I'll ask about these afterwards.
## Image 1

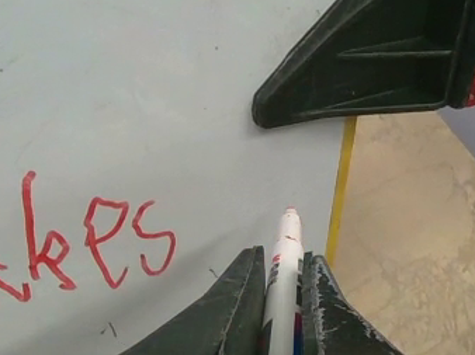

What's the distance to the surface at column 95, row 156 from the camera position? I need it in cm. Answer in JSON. {"result_cm": 17.8}
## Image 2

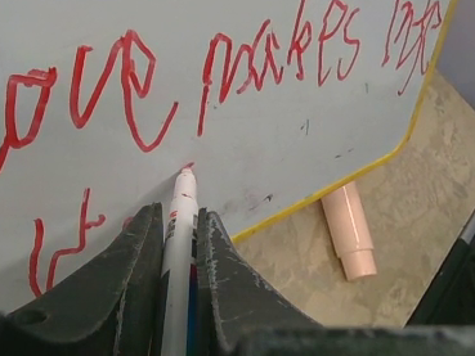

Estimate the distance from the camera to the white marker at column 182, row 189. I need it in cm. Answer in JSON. {"result_cm": 17.1}
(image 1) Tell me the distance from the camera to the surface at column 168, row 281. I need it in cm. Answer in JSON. {"result_cm": 21.8}
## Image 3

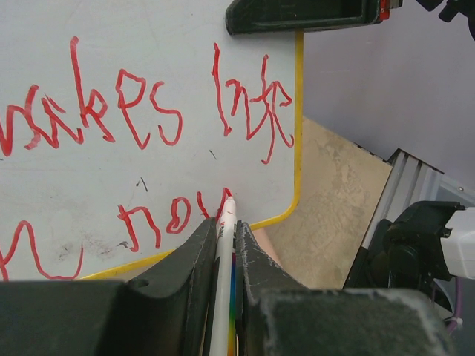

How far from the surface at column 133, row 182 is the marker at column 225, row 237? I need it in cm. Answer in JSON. {"result_cm": 6.7}
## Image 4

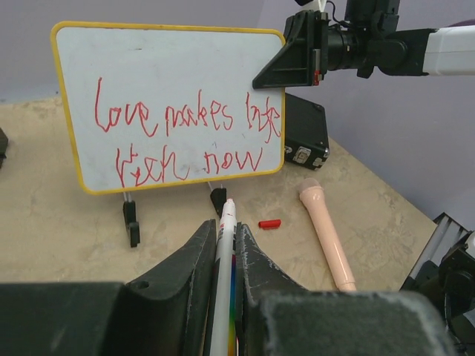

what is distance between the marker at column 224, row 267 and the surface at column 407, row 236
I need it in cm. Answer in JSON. {"result_cm": 63.1}
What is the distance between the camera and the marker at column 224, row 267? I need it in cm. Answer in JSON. {"result_cm": 11.3}
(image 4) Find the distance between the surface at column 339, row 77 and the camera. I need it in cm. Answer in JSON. {"result_cm": 76.0}
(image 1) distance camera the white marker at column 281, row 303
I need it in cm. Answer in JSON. {"result_cm": 12.2}
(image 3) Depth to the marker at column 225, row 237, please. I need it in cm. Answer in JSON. {"result_cm": 12.8}
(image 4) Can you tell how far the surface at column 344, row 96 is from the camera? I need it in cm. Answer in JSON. {"result_cm": 76.9}
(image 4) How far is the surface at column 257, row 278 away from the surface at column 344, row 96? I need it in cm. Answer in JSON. {"result_cm": 78.1}
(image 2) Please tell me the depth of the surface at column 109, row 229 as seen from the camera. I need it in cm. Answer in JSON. {"result_cm": 18.3}
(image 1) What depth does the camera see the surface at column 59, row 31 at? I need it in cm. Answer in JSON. {"result_cm": 15.5}
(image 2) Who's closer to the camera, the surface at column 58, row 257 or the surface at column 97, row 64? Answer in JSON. {"result": "surface at column 97, row 64"}
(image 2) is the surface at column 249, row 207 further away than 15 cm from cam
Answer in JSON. {"result": true}
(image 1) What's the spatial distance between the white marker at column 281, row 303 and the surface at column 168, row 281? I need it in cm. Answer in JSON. {"result_cm": 10.3}
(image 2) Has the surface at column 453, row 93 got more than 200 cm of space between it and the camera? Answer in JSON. {"result": false}
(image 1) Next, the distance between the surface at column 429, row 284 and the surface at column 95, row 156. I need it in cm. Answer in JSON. {"result_cm": 37.7}
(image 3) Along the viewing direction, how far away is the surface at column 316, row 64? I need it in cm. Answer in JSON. {"result_cm": 58.8}
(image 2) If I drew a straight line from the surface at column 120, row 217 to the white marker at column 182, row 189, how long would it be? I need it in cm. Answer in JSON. {"result_cm": 2.9}
